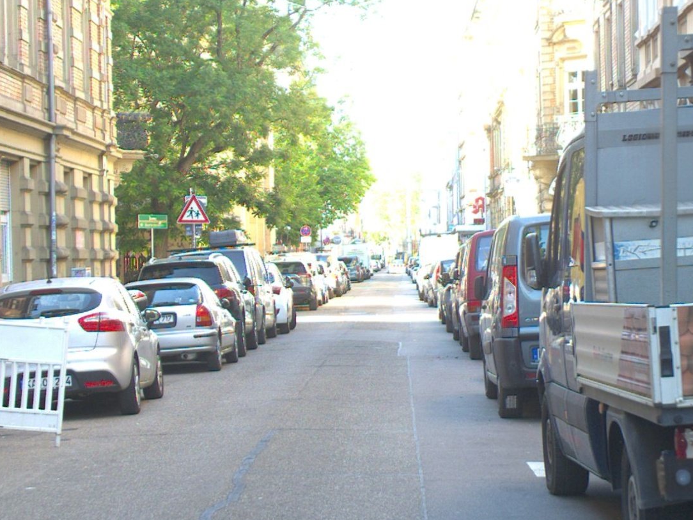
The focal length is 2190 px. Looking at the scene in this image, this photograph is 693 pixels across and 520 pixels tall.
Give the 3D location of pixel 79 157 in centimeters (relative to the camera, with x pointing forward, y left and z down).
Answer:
(4476, 545, -209)

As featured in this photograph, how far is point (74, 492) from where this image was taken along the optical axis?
14298 mm

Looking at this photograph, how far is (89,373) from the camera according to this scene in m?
22.1

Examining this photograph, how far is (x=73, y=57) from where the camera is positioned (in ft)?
146

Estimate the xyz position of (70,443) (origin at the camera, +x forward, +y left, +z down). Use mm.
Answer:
(18481, 2332, 1538)

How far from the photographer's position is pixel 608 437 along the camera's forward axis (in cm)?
1169

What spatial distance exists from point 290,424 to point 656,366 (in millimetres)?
10386

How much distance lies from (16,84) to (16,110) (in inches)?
20.8

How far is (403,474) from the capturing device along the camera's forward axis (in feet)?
49.6

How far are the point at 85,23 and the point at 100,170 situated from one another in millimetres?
3257

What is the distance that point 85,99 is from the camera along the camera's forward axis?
45.7 metres

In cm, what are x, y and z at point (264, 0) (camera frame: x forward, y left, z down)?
(6599, 244, -773)

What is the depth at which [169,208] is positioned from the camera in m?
68.7

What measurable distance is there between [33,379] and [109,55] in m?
32.4

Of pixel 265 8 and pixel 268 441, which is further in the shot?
pixel 265 8

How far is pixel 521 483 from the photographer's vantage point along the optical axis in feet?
47.0

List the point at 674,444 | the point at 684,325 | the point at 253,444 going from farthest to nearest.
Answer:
the point at 253,444
the point at 674,444
the point at 684,325

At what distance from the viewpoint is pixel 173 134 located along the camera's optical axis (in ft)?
213

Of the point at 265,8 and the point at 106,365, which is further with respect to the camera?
the point at 265,8

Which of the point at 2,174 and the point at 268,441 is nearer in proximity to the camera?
the point at 268,441

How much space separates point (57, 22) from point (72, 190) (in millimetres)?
3382

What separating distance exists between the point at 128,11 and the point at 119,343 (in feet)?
108

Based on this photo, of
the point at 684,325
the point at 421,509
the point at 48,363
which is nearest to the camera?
the point at 684,325
